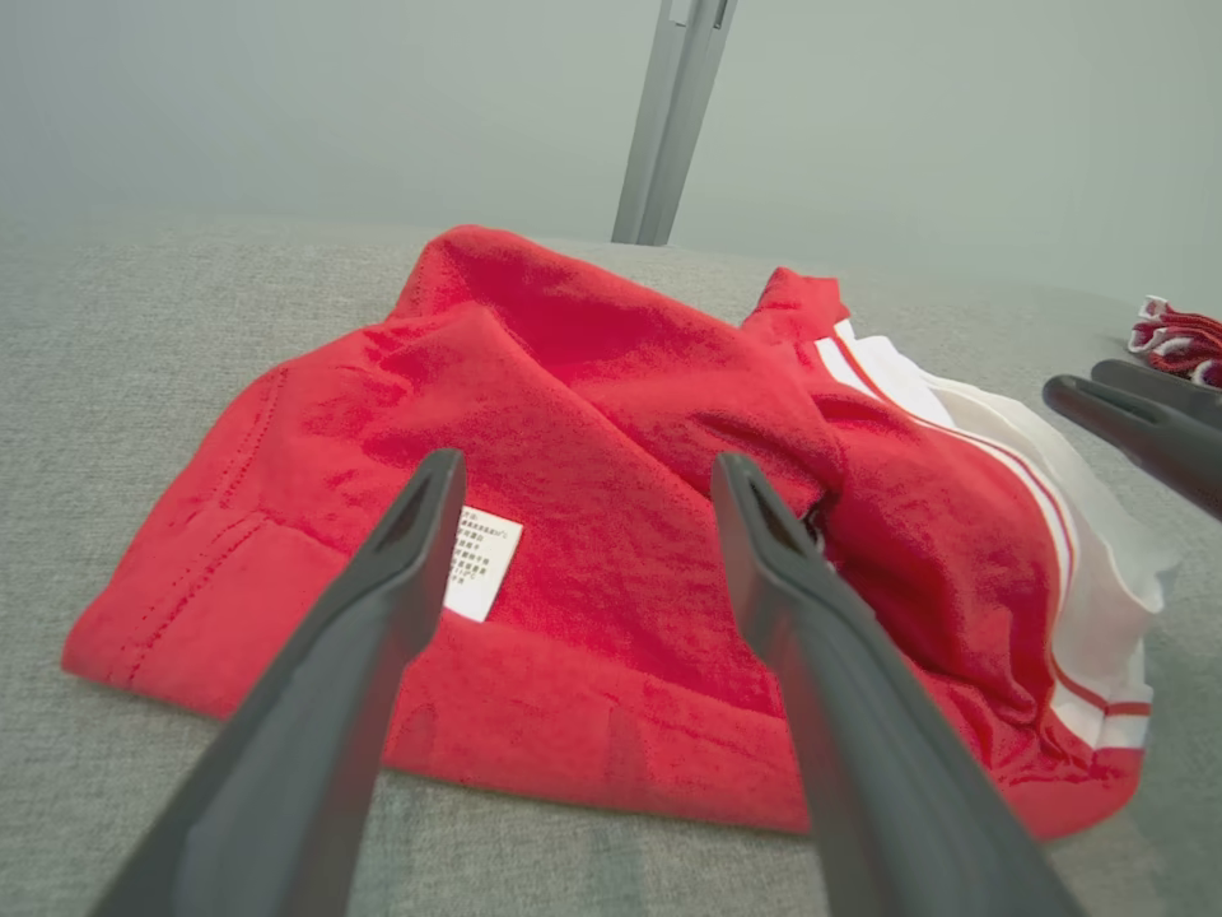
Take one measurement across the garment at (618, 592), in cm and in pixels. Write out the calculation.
Physical span ≈ 13.9 cm
Opposite edges: (589, 804), (659, 294)
Span in the image = √((659 − 589)² + (804 − 294)²) = 515 px
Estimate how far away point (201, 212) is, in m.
0.35
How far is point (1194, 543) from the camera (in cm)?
25.7
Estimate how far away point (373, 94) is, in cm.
58.5
